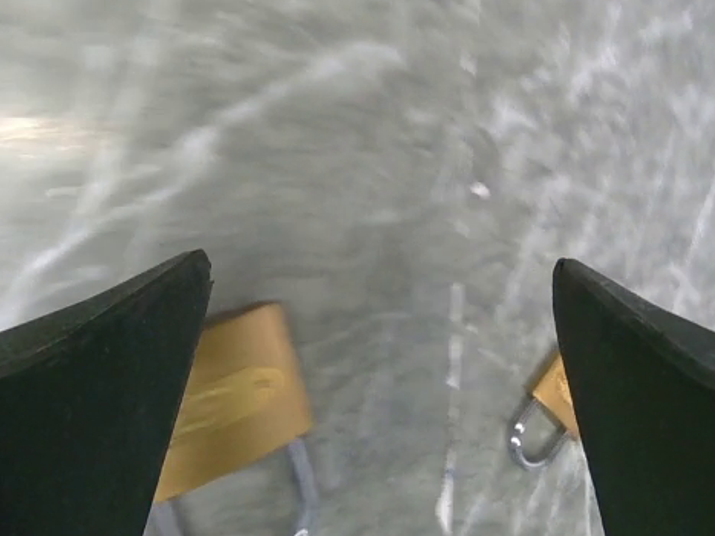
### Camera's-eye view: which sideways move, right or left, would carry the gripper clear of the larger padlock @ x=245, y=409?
right

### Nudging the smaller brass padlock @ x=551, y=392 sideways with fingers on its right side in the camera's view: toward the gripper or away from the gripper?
toward the gripper

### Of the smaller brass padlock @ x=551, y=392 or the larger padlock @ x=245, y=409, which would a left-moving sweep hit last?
the larger padlock

